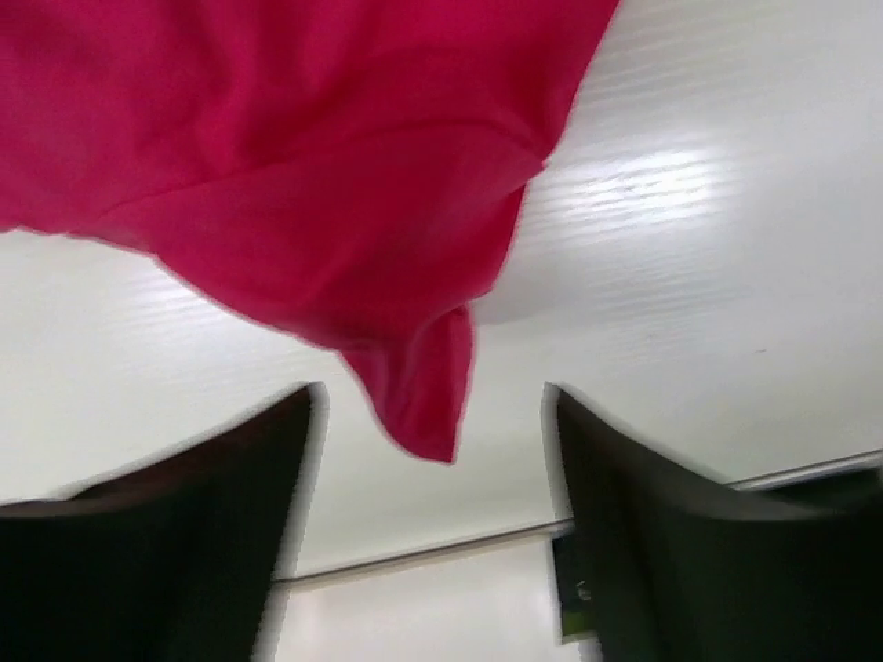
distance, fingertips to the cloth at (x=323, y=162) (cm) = 6.8
